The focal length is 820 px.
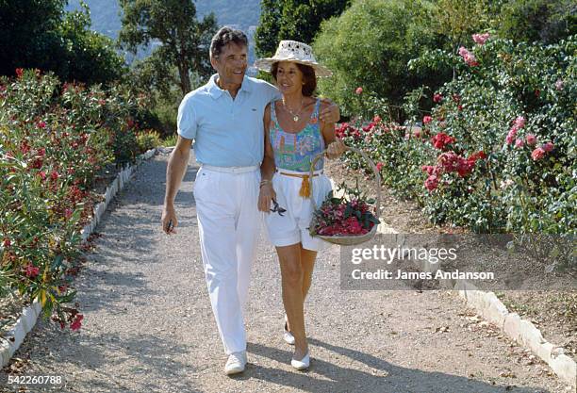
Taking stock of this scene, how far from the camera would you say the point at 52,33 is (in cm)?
1722

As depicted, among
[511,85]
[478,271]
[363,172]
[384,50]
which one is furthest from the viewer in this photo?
[384,50]

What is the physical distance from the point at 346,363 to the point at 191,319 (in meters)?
1.29

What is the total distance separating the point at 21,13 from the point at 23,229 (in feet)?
44.2

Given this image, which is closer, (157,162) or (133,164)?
(133,164)

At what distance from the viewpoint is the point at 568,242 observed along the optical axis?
18.2 feet

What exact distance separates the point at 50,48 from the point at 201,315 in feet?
41.5

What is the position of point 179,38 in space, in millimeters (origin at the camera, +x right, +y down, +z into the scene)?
(-4294, -6246, 32188)

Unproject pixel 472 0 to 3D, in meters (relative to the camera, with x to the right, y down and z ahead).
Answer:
(3.00, -3.19, 13.27)

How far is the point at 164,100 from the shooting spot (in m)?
32.7

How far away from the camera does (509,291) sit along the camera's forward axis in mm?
5461

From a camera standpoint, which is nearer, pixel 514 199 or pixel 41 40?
pixel 514 199

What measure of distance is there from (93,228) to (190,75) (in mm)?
27813

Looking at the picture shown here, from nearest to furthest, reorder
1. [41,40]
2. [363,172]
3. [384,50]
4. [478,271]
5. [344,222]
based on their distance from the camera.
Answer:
[344,222] → [478,271] → [363,172] → [384,50] → [41,40]

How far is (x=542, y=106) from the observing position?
280 inches

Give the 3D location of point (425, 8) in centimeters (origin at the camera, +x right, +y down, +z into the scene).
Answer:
(237, -325, 1408)

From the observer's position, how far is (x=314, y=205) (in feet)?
14.4

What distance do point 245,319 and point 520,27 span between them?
6.60 meters

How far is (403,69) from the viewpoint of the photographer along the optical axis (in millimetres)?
12844

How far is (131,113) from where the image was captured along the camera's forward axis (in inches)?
629

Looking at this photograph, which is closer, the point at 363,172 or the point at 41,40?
the point at 363,172

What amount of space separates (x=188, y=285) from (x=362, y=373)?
2.25 m

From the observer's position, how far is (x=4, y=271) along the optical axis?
432cm
